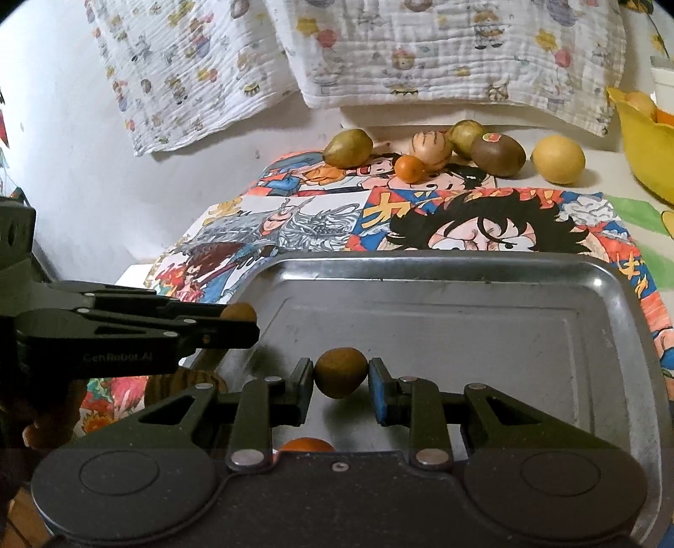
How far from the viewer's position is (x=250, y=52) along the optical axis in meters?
0.365

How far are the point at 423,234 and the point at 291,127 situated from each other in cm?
35.6

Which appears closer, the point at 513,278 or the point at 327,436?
the point at 327,436

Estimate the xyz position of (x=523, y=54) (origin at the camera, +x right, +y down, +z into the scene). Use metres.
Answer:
(0.224, -0.289, 0.254)

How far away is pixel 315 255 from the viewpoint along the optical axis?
0.876ft

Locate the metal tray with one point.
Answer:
(624, 321)

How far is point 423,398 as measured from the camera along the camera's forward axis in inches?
3.28

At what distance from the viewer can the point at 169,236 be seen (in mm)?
879

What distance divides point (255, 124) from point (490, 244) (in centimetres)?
47.3

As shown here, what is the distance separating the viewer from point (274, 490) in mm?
47

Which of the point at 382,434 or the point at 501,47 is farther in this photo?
the point at 501,47

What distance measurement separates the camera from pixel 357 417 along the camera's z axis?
0.537 ft

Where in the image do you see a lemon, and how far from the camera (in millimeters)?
[557, 159], 249 millimeters

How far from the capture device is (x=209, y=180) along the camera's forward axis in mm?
646

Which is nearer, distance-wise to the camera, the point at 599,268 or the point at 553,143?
the point at 599,268

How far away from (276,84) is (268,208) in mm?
215

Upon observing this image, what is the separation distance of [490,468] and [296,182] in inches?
17.56

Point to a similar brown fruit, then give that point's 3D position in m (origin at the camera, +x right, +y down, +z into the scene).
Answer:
(340, 372), at (0.000, 0.037, 0.139)

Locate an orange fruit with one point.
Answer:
(306, 445)

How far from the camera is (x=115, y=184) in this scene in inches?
31.05

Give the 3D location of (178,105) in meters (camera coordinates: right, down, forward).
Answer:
(-0.333, -0.379, 0.501)

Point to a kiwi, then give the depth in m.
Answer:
[498, 155], 0.287 m
